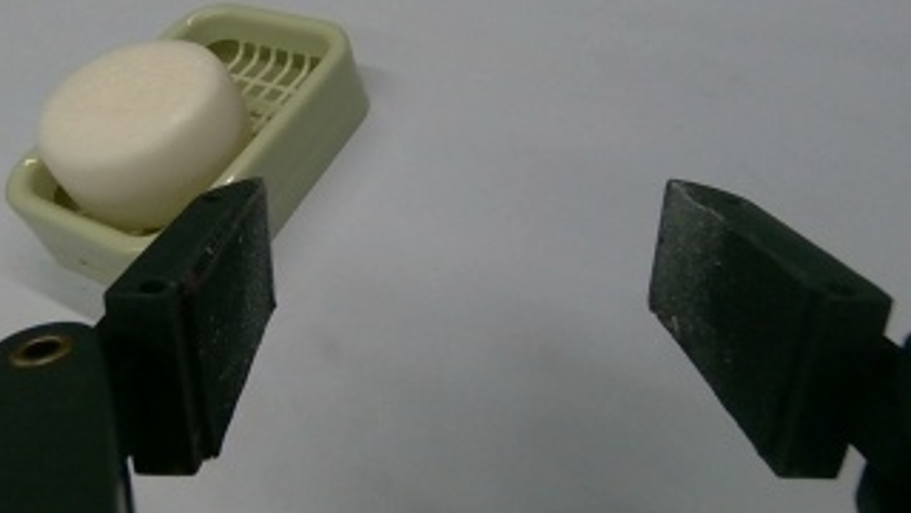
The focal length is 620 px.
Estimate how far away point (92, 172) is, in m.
0.186
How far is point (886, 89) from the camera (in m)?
0.226
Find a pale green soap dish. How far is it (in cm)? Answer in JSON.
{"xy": [286, 52], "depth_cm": 25.8}
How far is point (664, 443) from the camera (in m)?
0.160
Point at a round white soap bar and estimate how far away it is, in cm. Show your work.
Position in the image: (146, 118)
Opposite edges: (70, 191), (219, 63)
Span in pixels = sqrt((219 - 70)^2 + (191 - 63)^2) = 196 px
Actual span: about 6.1 cm
Depth = focal length * actual span / span in pixels = 620 * 6.1 / 196 = 19.3 cm
